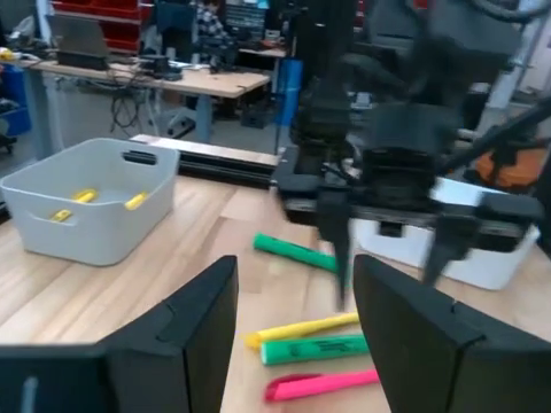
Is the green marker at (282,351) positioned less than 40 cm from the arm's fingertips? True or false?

True.

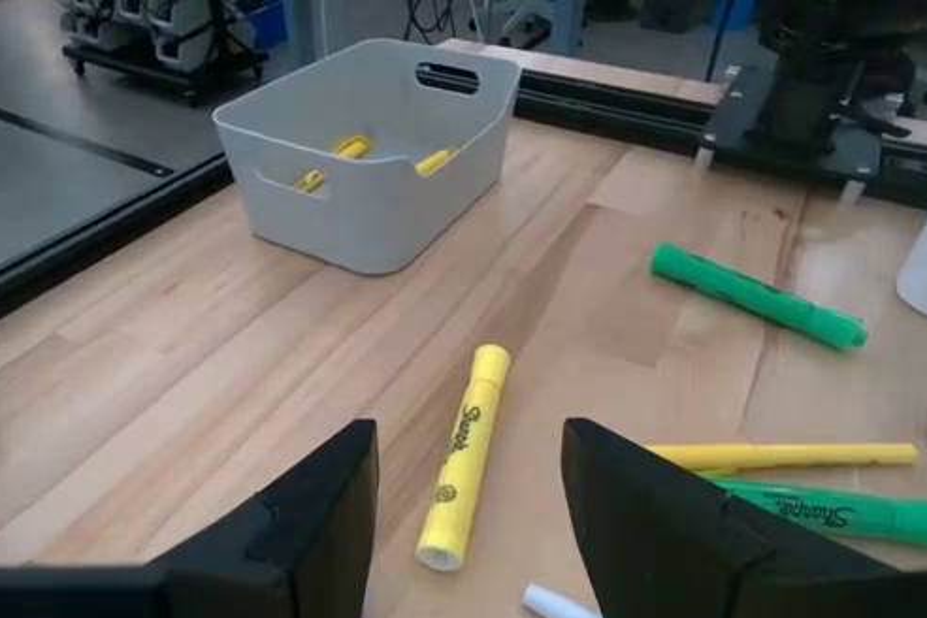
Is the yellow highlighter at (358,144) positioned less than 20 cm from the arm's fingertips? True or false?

False.

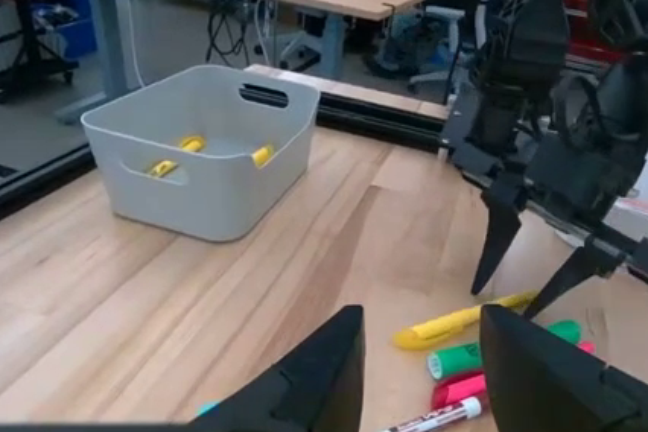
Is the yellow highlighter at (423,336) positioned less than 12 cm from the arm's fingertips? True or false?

False.

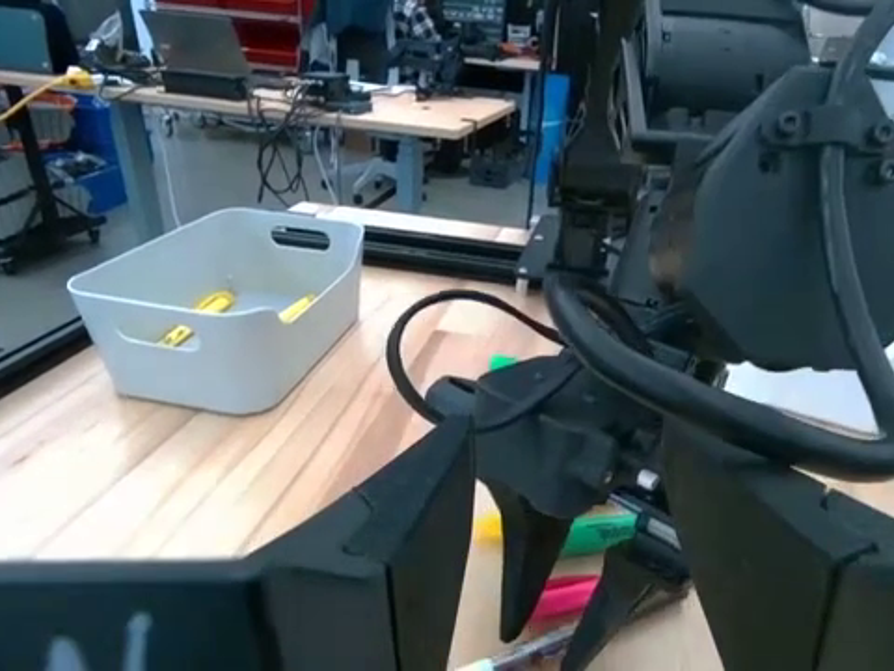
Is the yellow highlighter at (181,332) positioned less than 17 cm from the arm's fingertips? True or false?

False.

